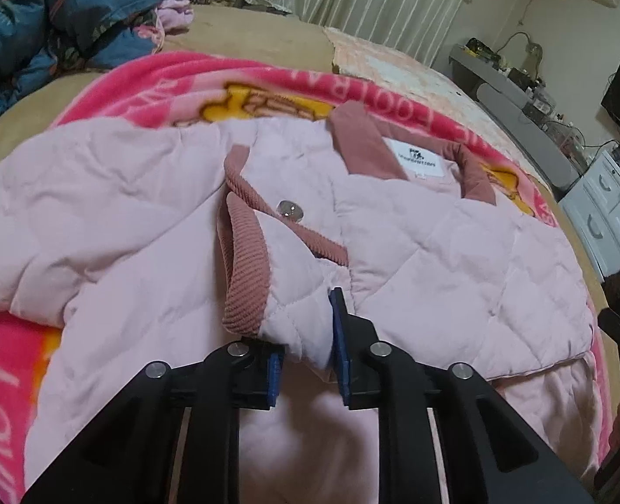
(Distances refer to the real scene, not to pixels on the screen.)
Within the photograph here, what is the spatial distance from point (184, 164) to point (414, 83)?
2.667 feet

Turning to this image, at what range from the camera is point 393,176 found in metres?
0.237

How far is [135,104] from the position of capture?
9.35 inches

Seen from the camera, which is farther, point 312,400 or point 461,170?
point 461,170

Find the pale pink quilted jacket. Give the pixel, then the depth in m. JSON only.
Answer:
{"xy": [438, 253], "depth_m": 0.166}

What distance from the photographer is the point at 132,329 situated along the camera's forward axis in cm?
10.7

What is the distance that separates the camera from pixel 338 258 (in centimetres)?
14.4

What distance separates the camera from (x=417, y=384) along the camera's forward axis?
0.210 ft

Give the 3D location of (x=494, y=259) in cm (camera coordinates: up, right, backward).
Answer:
(-0.9, 14.6, -17.8)

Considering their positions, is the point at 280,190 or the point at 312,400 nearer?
the point at 312,400

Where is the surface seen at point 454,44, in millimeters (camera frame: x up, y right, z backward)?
(1971, 1422, -1741)

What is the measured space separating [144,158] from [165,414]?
17.3cm

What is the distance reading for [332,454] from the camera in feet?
0.347

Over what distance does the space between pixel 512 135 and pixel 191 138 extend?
6.363 ft

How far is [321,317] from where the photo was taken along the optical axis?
98 millimetres

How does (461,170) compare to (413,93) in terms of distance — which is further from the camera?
(413,93)

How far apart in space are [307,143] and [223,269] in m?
0.149

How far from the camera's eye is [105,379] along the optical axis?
89 millimetres
